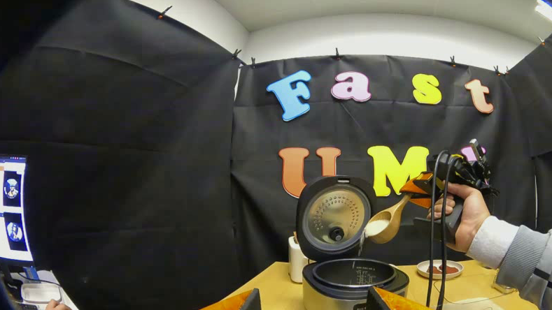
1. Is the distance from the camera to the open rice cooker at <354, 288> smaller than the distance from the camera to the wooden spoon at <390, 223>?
Yes
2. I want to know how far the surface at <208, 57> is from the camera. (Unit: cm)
113.8cm.
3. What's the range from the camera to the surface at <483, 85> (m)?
Depth: 0.924m.
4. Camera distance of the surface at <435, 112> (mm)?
It's 1024mm away.
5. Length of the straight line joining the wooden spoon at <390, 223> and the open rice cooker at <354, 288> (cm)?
That's roughly 17.2cm.
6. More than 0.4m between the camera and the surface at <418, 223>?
No
